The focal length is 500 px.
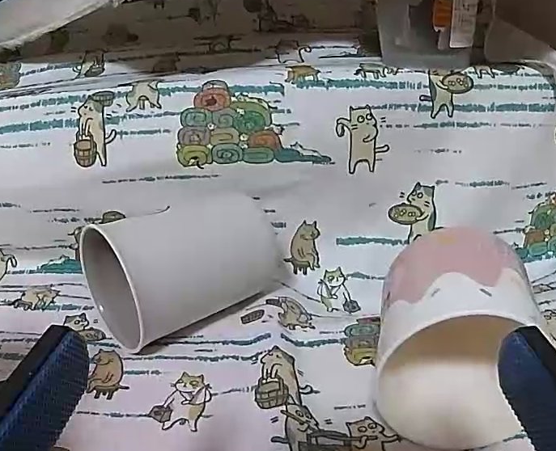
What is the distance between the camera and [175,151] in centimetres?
34.9

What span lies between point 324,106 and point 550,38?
0.777ft

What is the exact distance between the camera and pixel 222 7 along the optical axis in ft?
1.54

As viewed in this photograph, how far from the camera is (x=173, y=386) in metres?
0.27

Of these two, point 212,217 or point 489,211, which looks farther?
point 489,211

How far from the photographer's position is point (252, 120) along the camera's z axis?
348 millimetres

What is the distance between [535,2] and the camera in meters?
0.39

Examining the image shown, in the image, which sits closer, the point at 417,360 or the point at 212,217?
the point at 417,360

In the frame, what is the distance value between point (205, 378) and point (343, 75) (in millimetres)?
228

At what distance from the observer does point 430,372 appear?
8.80 inches

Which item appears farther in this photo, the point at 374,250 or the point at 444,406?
the point at 374,250

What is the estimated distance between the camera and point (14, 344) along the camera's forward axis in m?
0.30

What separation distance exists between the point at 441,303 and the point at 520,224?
0.25 metres

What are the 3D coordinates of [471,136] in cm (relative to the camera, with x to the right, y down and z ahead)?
(15.2, -6.9, 36.5)

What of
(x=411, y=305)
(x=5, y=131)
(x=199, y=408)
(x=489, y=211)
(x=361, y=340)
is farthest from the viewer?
(x=489, y=211)

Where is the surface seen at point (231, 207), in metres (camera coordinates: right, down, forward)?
(-0.030, -0.012, 0.322)

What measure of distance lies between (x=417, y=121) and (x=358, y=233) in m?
0.10

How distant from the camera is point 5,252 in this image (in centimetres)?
38.6

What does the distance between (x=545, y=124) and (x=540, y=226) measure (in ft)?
0.31

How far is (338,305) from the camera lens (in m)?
0.38

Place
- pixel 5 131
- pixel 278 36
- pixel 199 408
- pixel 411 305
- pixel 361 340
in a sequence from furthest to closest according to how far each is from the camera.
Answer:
pixel 278 36 → pixel 5 131 → pixel 361 340 → pixel 199 408 → pixel 411 305

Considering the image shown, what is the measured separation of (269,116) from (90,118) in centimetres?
13.3

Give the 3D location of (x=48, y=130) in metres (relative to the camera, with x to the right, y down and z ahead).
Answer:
(-0.174, -0.069, 0.342)
